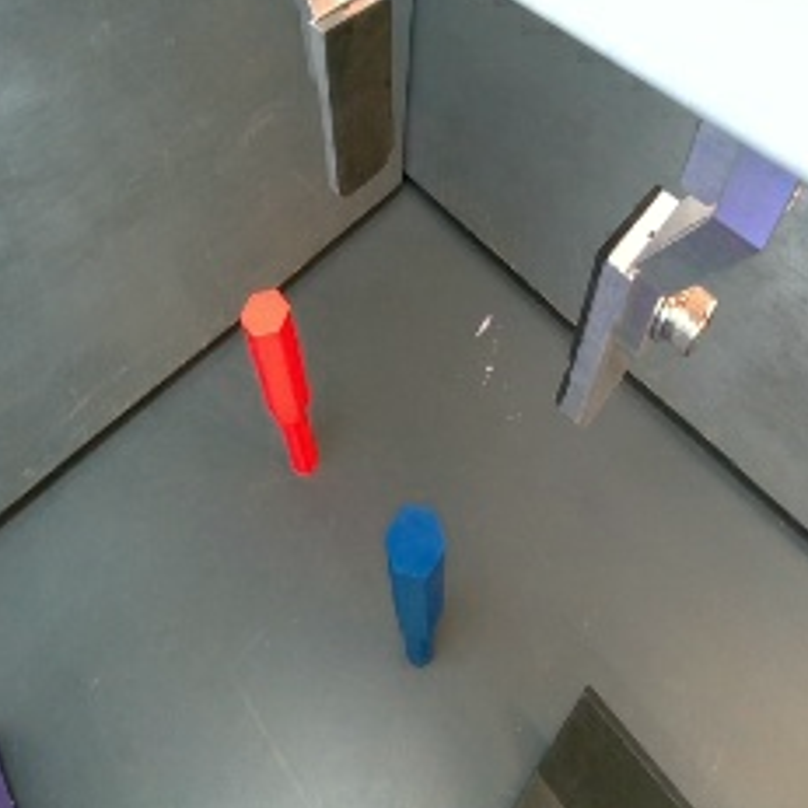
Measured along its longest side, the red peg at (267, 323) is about 10 centimetres.
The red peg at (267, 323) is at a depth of 25 centimetres.
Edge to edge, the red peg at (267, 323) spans 2 centimetres.
